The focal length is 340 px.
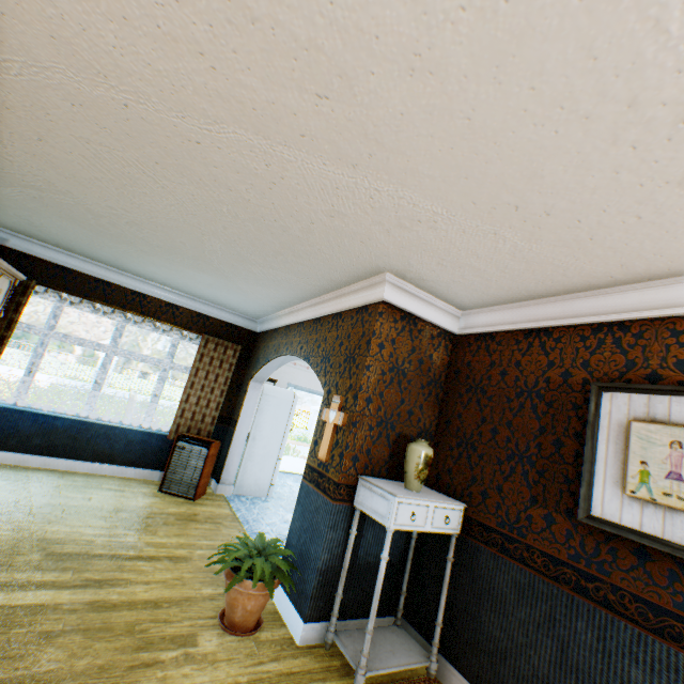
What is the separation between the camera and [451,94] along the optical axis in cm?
140

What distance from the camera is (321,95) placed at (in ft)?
5.11

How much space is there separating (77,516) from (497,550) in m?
4.43

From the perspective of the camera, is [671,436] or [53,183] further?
[53,183]

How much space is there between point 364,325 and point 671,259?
2.26 meters

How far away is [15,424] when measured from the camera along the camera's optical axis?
4980 mm

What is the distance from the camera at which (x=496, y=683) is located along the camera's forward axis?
7.97 ft

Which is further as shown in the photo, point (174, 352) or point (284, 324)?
point (174, 352)

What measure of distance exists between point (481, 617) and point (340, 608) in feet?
3.77

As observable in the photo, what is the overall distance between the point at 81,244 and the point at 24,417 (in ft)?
8.87

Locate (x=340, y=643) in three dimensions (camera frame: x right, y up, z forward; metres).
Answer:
(-0.01, -2.37, 2.69)

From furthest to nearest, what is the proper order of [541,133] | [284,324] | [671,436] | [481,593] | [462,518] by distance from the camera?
[284,324] > [462,518] > [481,593] > [671,436] > [541,133]

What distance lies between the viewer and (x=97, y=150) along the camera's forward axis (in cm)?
242

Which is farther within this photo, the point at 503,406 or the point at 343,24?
the point at 503,406

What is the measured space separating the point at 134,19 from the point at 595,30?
175cm

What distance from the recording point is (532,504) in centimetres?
260

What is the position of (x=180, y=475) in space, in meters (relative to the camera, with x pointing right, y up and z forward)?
(-2.57, -2.11, 5.42)

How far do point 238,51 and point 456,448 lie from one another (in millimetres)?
3321

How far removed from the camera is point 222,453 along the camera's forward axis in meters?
6.29

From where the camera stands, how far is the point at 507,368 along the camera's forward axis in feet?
10.3

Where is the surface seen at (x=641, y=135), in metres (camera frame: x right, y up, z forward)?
(1.20, 0.83, 1.37)

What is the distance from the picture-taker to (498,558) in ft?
8.80

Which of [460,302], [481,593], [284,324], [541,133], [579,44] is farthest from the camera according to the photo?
[284,324]
